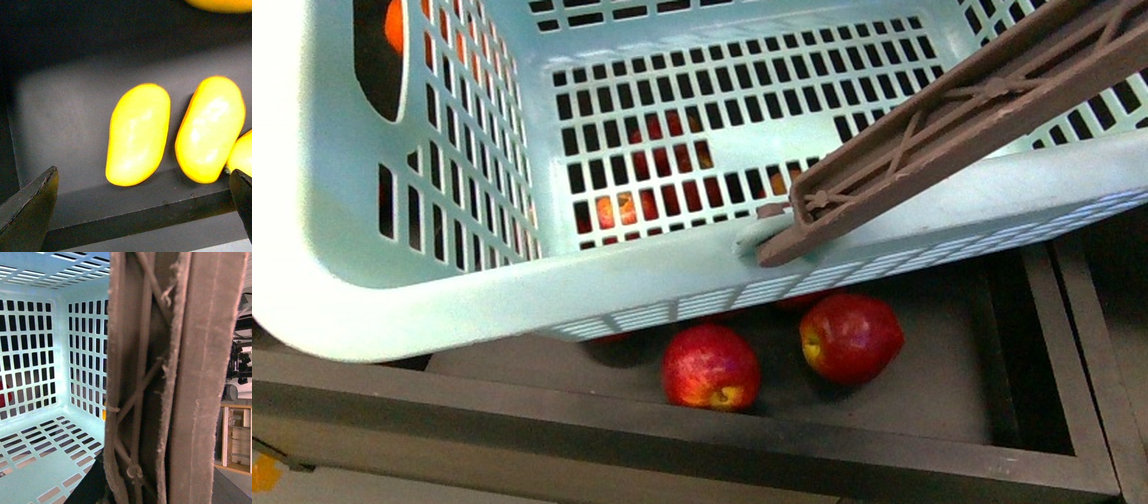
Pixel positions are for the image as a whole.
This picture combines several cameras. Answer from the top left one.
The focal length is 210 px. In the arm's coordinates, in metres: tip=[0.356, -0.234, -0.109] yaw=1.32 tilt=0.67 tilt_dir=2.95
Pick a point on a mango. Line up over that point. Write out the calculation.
Mango: at (139, 134)
Where the gripper would land: (138, 168)
Offset right in the picture ≈ 0.000 m
Offset up in the picture ≈ 0.030 m
Picture right, in the arm's axes = (cos(yaw), sin(yaw)) = (cos(1.32), sin(1.32)) = (0.248, 0.969)
Picture up, in the arm's axes = (-sin(yaw), cos(yaw)) = (-0.969, 0.248)
Move = offset right × picture right + offset up × picture up = 0.000 × (0.248, 0.969) + 0.030 × (-0.969, 0.248) = (-0.029, 0.007) m
Goal = tip + move = (0.356, -0.234) + (-0.029, 0.007) = (0.327, -0.227) m
Distance to move = √((-0.029)² + 0.007²) = 0.030 m
Lined up before moving (within 0.02 m)? 0.030 ≥ 0.02, so no
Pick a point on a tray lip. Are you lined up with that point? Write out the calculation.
Tray lip: at (169, 207)
Where the gripper would land: (138, 168)
Offset right in the picture ≈ 0.029 m
Offset up in the picture ≈ -0.037 m
Picture right, in the arm's axes = (cos(yaw), sin(yaw)) = (cos(1.32), sin(1.32)) = (0.248, 0.969)
Picture up, in the arm's axes = (-sin(yaw), cos(yaw)) = (-0.969, 0.248)
Move = offset right × picture right + offset up × picture up = 0.029 × (0.248, 0.969) + (-0.037) × (-0.969, 0.248) = (0.043, 0.019) m
Goal = tip + move = (0.356, -0.234) + (0.043, 0.019) = (0.399, -0.215) m
Distance to move = √(0.043² + 0.019²) = 0.047 m
Lined up (within 0.02 m)? 0.047 ≥ 0.02, so no
